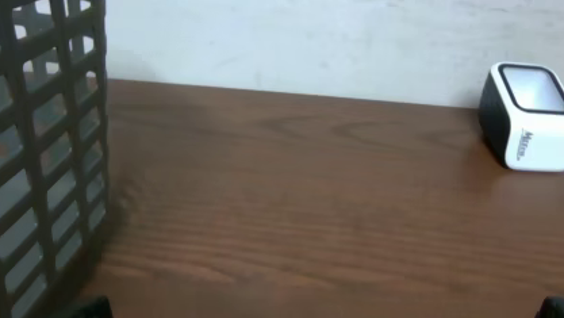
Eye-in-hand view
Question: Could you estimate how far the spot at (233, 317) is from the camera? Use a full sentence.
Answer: From the viewpoint of this photo, the spot at (233, 317) is 29.9 cm away.

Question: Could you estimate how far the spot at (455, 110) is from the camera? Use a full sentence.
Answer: From the viewpoint of this photo, the spot at (455, 110) is 60.3 cm away.

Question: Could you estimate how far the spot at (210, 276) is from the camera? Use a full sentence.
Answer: From the viewpoint of this photo, the spot at (210, 276) is 32.9 cm away.

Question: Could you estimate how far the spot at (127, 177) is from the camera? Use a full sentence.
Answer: From the viewpoint of this photo, the spot at (127, 177) is 42.9 cm away.

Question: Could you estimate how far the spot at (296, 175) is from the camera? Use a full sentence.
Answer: From the viewpoint of this photo, the spot at (296, 175) is 44.7 cm away.

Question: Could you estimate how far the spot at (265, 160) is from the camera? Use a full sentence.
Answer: From the viewpoint of this photo, the spot at (265, 160) is 46.9 cm away.

